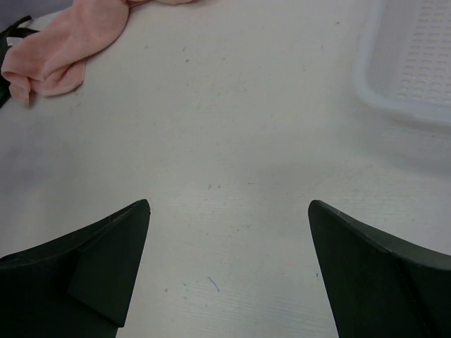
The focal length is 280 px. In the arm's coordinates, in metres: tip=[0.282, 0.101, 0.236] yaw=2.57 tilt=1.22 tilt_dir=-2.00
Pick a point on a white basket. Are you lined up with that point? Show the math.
White basket: pixel (402, 74)
Where the gripper would land if lowered vertically: (297, 238)
Gap right in the image ≈ 0.146 m
Gap up in the image ≈ 0.193 m
Image right, in the arm's axes = (cos(yaw), sin(yaw)) = (cos(2.57), sin(2.57)) = (-0.841, 0.541)
Image up, in the arm's axes = (-sin(yaw), cos(yaw)) = (-0.541, -0.841)
Move = gap right × image right + gap up × image up = 0.146 × (-0.841, 0.541) + 0.193 × (-0.541, -0.841) = (-0.227, -0.083) m
New position = tip + move = (0.282, 0.101) + (-0.227, -0.083) = (0.055, 0.018) m
Distance to move = √((-0.227)² + (-0.083)²) = 0.242 m
Lined up (within 0.02 m)? 0.242 ≥ 0.02, so no
